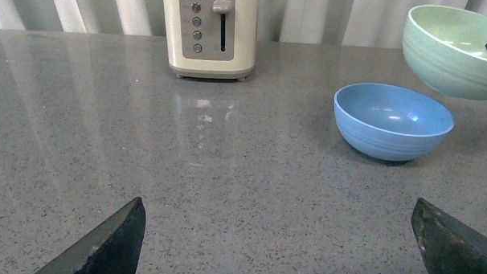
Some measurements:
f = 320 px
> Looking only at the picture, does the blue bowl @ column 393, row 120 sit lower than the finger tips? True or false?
False.
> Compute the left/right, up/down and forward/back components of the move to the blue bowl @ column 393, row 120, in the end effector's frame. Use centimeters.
Shift 19.1 centimeters right, 12.1 centimeters down and 30.9 centimeters forward.
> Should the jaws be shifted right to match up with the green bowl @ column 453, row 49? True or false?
true
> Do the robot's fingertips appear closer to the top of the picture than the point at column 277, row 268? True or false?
True.
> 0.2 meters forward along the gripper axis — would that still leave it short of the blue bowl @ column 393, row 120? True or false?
true
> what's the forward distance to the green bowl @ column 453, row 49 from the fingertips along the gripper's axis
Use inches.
About 8.9 inches, forward only.
